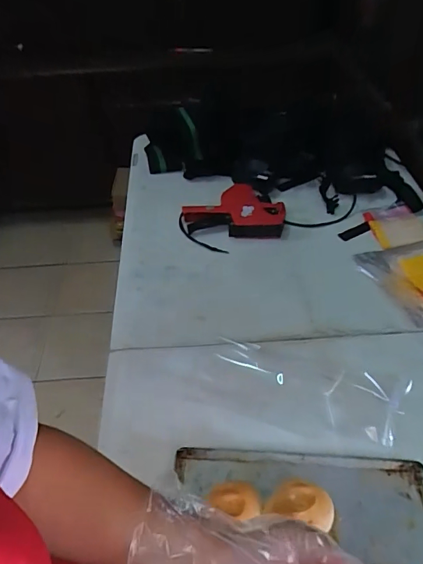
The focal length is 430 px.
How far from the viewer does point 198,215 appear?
0.911 m

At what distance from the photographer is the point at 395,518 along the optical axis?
52.7cm

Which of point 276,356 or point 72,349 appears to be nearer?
point 276,356

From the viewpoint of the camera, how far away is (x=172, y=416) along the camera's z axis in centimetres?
60.5

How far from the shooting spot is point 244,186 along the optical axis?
941mm

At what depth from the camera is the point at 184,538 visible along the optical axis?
0.312 metres

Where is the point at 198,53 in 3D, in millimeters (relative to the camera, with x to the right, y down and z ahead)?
(-47, -855, 1607)

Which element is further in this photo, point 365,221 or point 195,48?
point 195,48

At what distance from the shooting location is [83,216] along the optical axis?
211.0 centimetres

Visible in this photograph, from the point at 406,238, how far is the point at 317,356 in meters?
0.360

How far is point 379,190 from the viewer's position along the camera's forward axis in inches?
38.66

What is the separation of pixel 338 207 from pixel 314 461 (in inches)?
22.56

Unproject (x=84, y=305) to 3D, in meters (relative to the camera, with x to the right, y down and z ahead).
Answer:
(-0.513, 0.093, 1.739)

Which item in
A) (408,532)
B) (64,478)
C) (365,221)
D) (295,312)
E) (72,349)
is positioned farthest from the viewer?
(72,349)

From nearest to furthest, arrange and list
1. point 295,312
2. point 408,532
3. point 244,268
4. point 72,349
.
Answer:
point 408,532 < point 295,312 < point 244,268 < point 72,349

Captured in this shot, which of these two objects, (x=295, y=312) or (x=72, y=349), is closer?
(x=295, y=312)

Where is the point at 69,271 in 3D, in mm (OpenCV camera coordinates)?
(-621, -45, 1881)

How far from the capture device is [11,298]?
1760 mm

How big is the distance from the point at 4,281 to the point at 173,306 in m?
1.362

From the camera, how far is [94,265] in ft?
6.231

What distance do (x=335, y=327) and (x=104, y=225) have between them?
158.6 centimetres

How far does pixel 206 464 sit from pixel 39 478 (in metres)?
0.293

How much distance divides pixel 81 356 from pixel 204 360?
1011 millimetres
